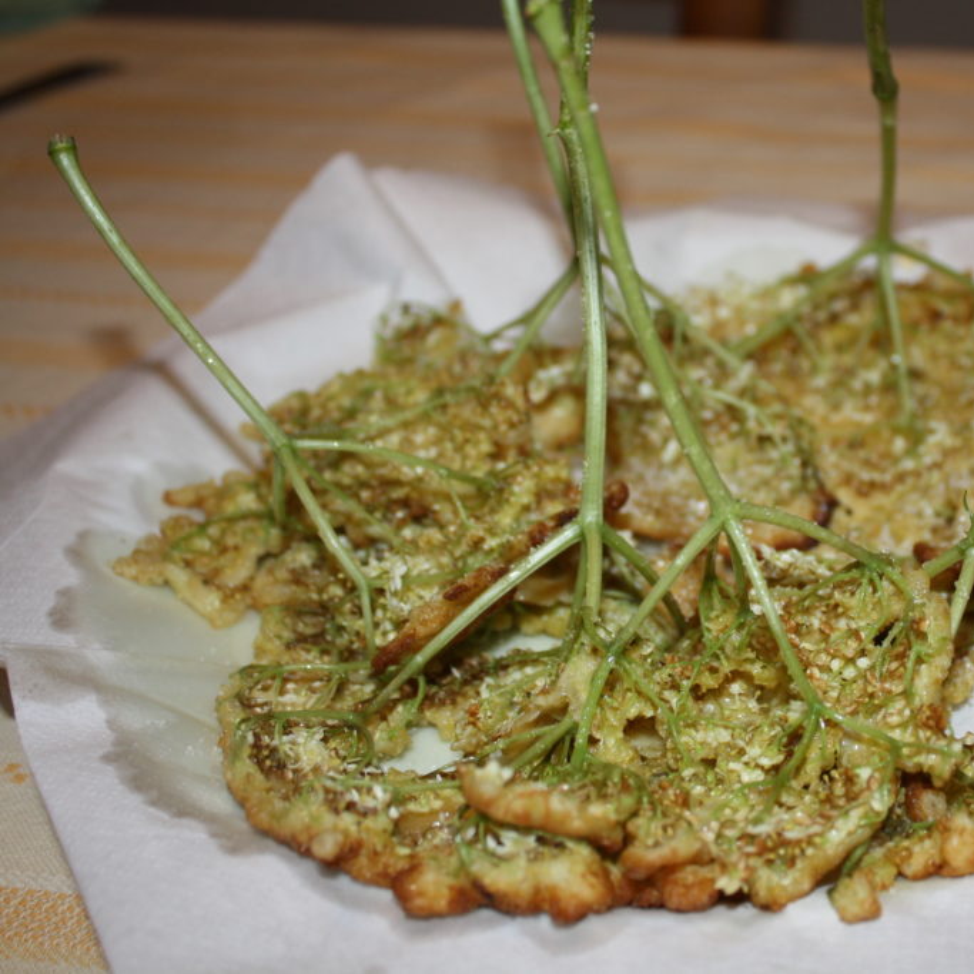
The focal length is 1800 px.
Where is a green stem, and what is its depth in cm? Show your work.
Position in the image: (220, 372)
Edges: (53, 140), (372, 649)
Size in the image = √((372 - 53)² + (649 - 140)²) = 601 px
Actual size ≈ 11.0 cm
Depth = focal length × actual size / size in the image = 1800 × 11.0 / 601 = 32.9 cm
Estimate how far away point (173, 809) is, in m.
0.307
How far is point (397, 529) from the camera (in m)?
0.365
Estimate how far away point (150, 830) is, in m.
0.302
